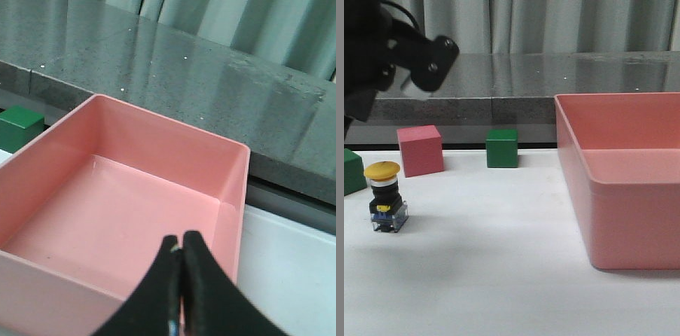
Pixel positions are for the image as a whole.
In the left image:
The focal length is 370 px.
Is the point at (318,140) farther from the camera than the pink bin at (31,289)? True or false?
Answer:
True.
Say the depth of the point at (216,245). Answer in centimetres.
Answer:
Approximately 44.6 centimetres.
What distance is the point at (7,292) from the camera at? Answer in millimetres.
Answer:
Approximately 299 millimetres.
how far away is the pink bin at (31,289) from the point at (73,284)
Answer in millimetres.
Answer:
Approximately 39 millimetres.
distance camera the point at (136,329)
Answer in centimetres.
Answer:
Approximately 6.7 centimetres.
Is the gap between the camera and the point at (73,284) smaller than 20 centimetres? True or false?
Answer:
False.
